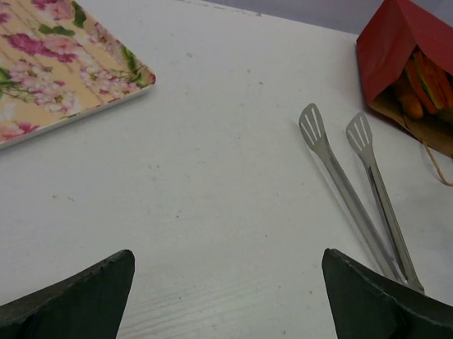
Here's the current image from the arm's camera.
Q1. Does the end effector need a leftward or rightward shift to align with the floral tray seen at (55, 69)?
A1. Should be left.

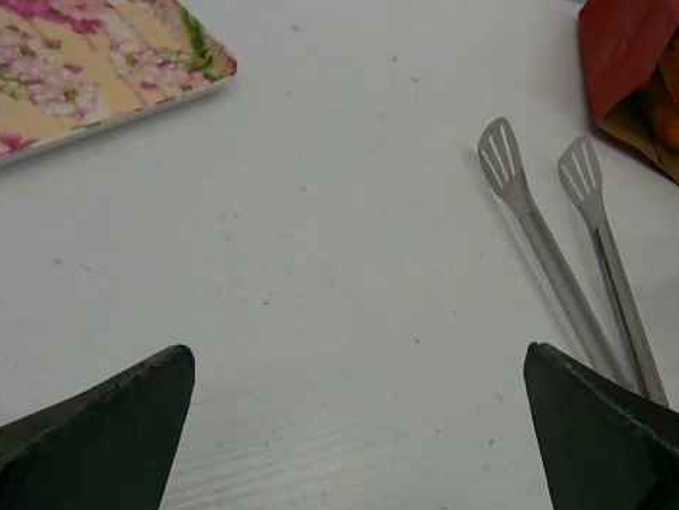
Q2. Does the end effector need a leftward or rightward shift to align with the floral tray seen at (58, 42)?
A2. Should be left.

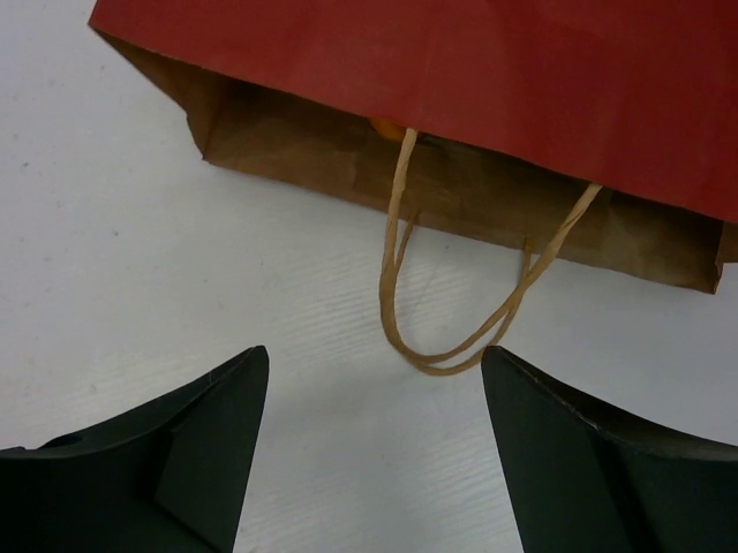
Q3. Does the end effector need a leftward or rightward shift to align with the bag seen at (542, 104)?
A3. Should be right.

